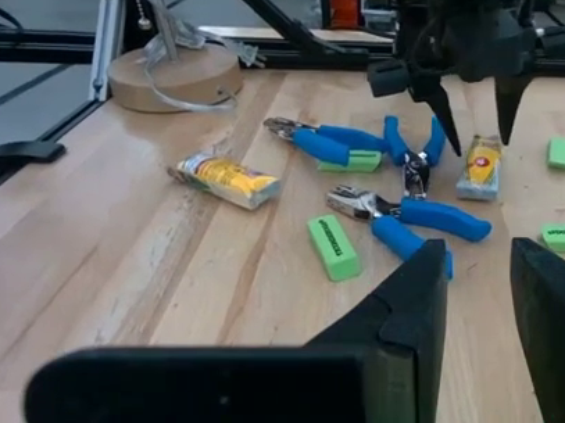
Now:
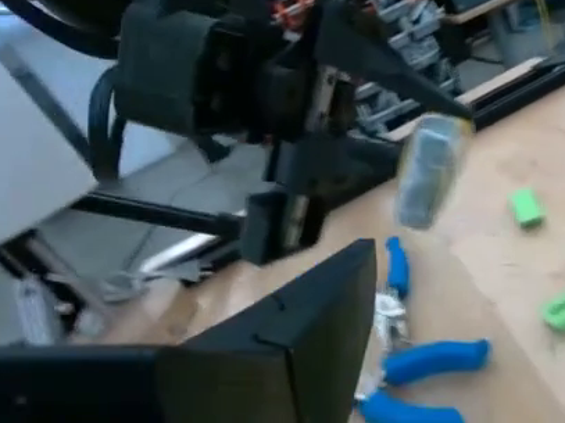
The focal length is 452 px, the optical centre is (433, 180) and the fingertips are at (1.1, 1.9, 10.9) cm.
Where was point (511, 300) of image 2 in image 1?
[518, 210]
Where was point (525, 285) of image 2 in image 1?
[534, 206]
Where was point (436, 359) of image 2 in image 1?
[445, 218]
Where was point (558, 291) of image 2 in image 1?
[558, 222]
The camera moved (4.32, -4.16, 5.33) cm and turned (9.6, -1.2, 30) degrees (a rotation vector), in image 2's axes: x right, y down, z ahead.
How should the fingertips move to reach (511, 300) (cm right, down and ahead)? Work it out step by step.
In image 1: (518, 210)
Lens distortion: small
Without the rotation = (518, 210) rotated by (-9.6, 1.2, -30) degrees = (552, 234)
Parallax in y = 234 - 300 = -66 px
Pixels from centre = 234 - 180 = 54 px
Depth = (focal length * move down - pixels from centre * move ahead) / parallax = (452 * (-4.16) - 54 * 5.33) / (-66) = (-1880.32 - 287.82) / (-66) = -2168.14 / (-66) = 32.9 cm
Right of the camera = (x - centre x) * depth / focal length = (511 - 433) * 32.9 / 452 = 5.7 cm
Down from the camera = (y - centre y) * depth / focal length = (300 - 180) * 32.9 / 452 = 8.7 cm
Offset = (right, down, depth) - fingertips = (5.7, 8.7, 32.9) - (1.1, 1.9, 10.9) = (4.6, 6.8, 22.0) cm
Would closing now pinch that exact spot? no
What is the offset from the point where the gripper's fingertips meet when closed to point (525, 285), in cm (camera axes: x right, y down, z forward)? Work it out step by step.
In image 1: (534, 206)
Lens distortion: small
Without the rotation = (534, 206) rotated by (-9.6, 1.2, -30) degrees = (564, 222)
Parallax in y = 222 - 285 = -63 px
Pixels from centre = 222 - 180 = 42 px
Depth = (focal length * move down - pixels from centre * move ahead) / parallax = (452 * (-4.16) - 42 * 5.33) / (-63) = (-1880.32 - 223.86) / (-63) = -2104.18 / (-63) = 33.4 cm
Right of the camera = (x - centre x) * depth / focal length = (525 - 433) * 33.4 / 452 = 6.8 cm
Down from the camera = (y - centre y) * depth / focal length = (285 - 180) * 33.4 / 452 = 7.8 cm
Offset = (right, down, depth) - fingertips = (6.8, 7.8, 33.4) - (1.1, 1.9, 10.9) = (5.7, 5.9, 22.5) cm
Would closing now pinch that exact spot? no
